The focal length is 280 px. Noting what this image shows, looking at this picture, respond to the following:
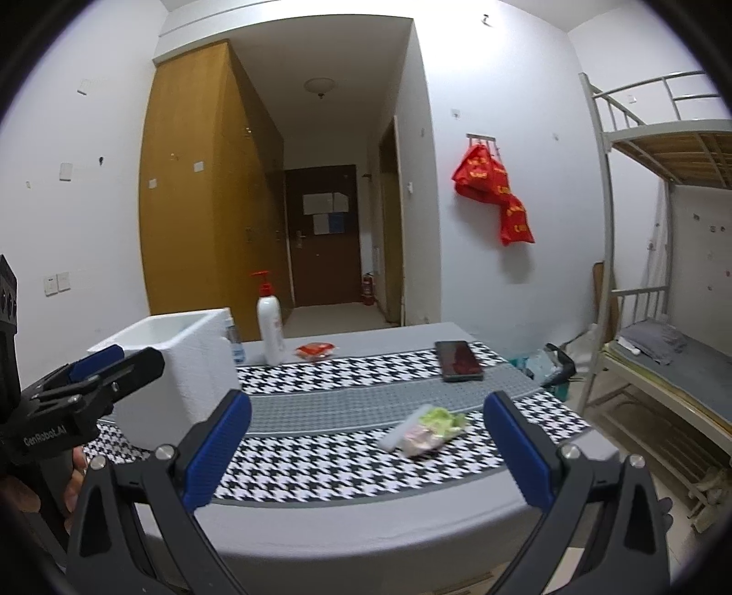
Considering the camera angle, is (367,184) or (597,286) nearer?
(597,286)

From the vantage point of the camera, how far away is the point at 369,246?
4031mm

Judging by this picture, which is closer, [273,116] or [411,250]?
[411,250]

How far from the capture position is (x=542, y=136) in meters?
1.338

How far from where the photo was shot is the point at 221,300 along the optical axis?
1.510 meters

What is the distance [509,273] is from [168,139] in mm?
2324

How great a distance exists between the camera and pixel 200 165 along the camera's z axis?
127.8cm

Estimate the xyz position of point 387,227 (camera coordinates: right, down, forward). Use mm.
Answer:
(222, -899, 2911)

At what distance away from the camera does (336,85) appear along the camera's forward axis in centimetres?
208.9

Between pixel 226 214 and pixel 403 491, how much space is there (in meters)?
1.816

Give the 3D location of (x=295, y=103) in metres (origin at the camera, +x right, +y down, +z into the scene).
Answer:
(-0.777, -2.289, 2.385)

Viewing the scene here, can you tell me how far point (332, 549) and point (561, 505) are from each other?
9.19 inches

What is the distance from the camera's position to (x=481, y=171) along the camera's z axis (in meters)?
1.262

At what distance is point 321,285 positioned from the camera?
409.5 centimetres

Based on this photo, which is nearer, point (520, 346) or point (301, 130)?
point (520, 346)

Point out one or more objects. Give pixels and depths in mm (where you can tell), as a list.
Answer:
- flat red packet (314, 350): 590 mm
- small white block (405, 430): 340 mm
- small clear bottle (234, 343)
- dark phone (458, 359): 524 mm

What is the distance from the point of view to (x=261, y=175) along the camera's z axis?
237.2 centimetres

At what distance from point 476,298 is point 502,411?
1.594 meters
